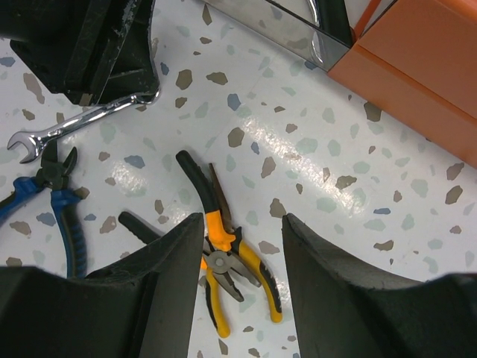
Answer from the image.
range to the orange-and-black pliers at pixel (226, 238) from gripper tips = 4.3 inches.
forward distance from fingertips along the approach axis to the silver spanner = 4.8 inches.
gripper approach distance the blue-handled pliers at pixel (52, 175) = 3.5 inches.
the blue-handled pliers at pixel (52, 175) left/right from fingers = 6.7 inches left.
